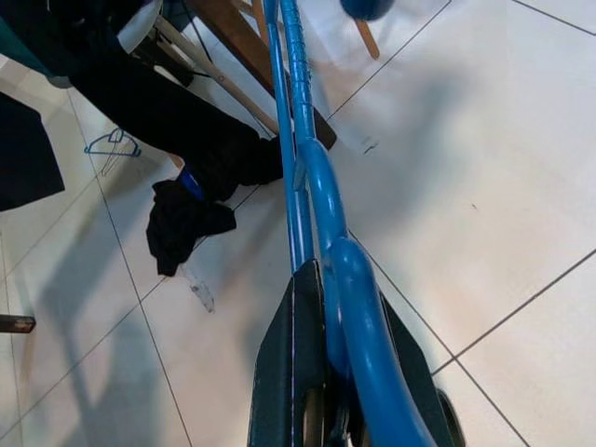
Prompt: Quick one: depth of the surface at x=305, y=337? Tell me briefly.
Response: 2.9 inches or so.

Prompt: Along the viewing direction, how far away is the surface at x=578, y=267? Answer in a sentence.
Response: It's about 24.9 inches away.

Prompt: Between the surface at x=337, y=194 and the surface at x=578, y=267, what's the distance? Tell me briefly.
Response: Around 28.6 inches.

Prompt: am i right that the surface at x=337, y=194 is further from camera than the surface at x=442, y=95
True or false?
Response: False

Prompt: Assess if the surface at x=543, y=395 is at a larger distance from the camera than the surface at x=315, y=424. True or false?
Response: True

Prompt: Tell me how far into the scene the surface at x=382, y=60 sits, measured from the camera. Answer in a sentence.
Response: It's about 35.8 inches away.

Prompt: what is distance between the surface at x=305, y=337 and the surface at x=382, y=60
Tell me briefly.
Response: Just about 37.2 inches.

